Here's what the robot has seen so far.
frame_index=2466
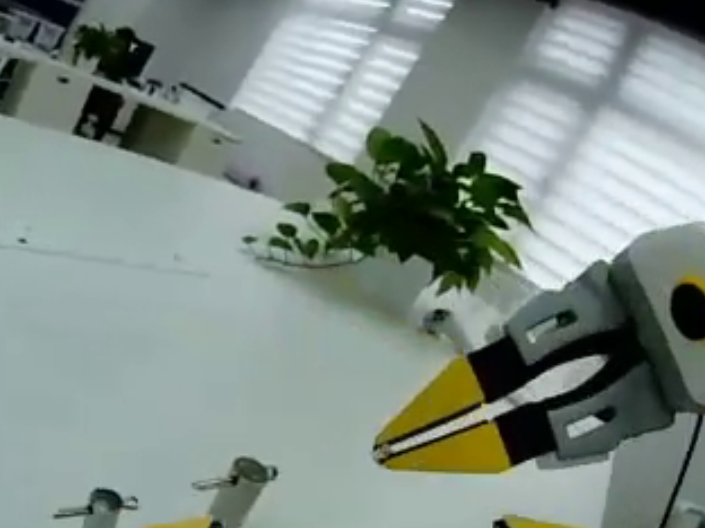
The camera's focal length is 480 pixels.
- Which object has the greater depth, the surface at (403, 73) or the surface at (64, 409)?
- The surface at (403, 73).
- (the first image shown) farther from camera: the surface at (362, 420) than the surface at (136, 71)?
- Nope.
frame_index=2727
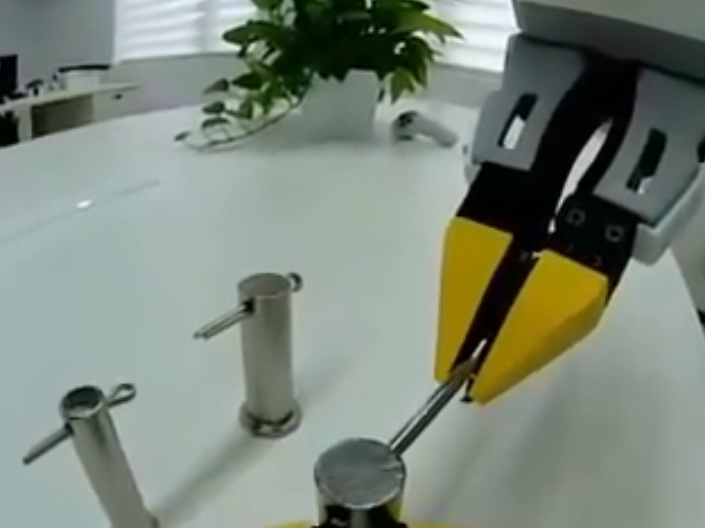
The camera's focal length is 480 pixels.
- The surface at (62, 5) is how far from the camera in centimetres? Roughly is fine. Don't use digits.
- Three hundred eighty-two centimetres.
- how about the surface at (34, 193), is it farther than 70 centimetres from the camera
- Nope.
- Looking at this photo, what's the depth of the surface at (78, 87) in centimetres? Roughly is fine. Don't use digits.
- Three hundred sixteen centimetres.
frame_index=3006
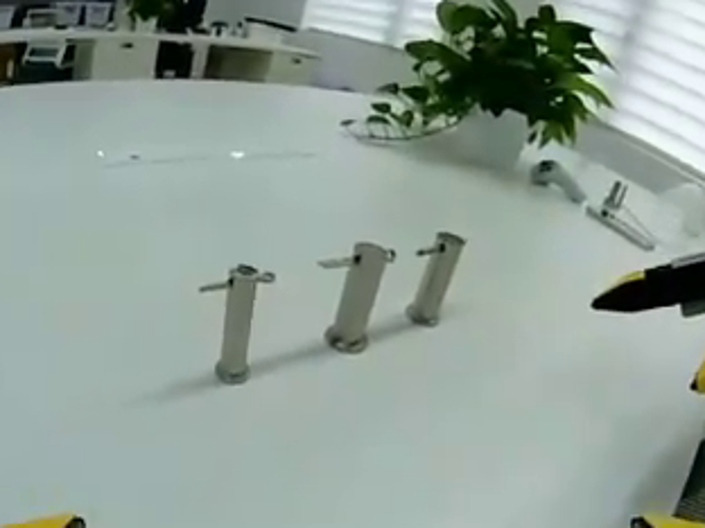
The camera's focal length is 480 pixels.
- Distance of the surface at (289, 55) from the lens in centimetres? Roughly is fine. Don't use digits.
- Three hundred fourteen centimetres.
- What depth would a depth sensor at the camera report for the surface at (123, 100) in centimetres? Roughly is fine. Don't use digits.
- Seventy-six centimetres.
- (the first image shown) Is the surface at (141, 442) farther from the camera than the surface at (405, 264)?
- Nope.
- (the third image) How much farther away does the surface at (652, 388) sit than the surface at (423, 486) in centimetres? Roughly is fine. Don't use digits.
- Thirteen centimetres.
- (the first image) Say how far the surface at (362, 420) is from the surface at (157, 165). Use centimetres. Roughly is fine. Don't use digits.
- Eighty-four centimetres.
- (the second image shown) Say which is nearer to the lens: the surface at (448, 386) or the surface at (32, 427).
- The surface at (448, 386).
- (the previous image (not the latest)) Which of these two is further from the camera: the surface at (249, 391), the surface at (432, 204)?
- The surface at (432, 204).
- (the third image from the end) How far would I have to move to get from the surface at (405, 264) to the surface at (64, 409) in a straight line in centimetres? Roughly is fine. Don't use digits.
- Sixty-eight centimetres.
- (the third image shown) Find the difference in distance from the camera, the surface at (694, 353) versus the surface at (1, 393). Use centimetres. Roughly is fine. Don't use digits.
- Twenty-five centimetres.
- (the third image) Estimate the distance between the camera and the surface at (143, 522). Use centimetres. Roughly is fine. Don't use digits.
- Sixteen centimetres.
